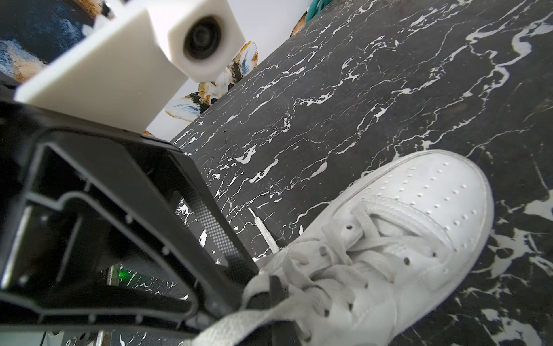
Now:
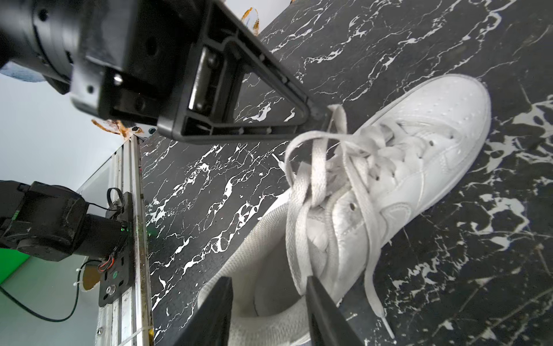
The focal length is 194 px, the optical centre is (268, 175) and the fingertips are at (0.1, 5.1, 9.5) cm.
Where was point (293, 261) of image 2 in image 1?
out of view
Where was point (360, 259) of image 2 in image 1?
out of view
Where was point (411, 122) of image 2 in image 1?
[388, 218]
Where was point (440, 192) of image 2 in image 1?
[425, 309]
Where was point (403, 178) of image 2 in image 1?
[366, 311]
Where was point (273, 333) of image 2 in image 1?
out of view
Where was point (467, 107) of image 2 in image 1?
[458, 205]
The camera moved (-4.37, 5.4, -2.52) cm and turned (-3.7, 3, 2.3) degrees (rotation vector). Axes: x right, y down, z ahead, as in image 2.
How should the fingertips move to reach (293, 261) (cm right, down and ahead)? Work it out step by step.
In image 1: out of view, so can't triangulate
Depth: about 11.7 cm
Right of the camera: about 1.5 cm
Down from the camera: about 4.9 cm
From the fingertips = (right, down, depth) - fingertips = (1.5, 4.9, 11.7) - (0.1, 5.1, 9.5) = (1.4, -0.2, 2.2) cm
Would the fingertips close on that exact spot? no
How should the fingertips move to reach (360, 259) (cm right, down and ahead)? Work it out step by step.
In image 1: out of view, so can't triangulate
Depth: about 11.9 cm
Right of the camera: about 5.7 cm
Down from the camera: about 4.9 cm
From the fingertips = (right, down, depth) - fingertips = (5.7, 4.9, 11.9) - (0.1, 5.1, 9.5) = (5.6, -0.2, 2.4) cm
Would the fingertips close on that exact spot? no
